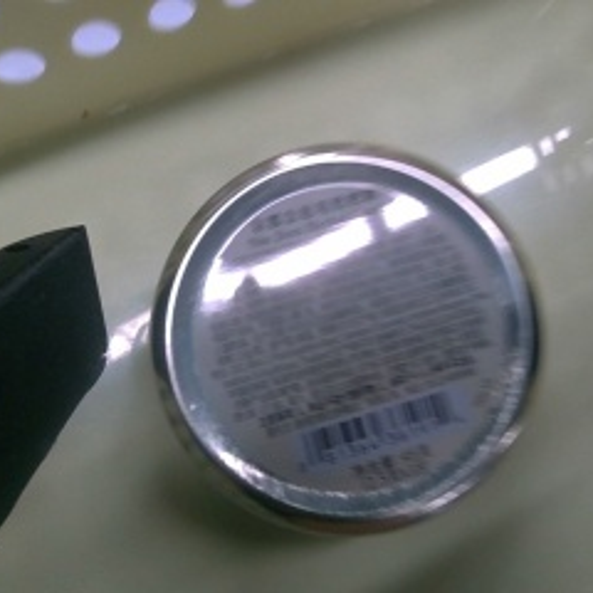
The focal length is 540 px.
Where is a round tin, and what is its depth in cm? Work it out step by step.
Location: (344, 337)
Edges: (344, 147), (344, 529)
Apparent size = 529 - 147 = 382 px
Actual size ≈ 6.4 cm
Distance = focal length * actual size / apparent size = 540 * 6.4 / 382 = 9.0 cm
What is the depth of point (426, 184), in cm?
9.3
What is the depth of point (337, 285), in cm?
9.1
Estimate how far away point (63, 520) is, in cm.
10.6
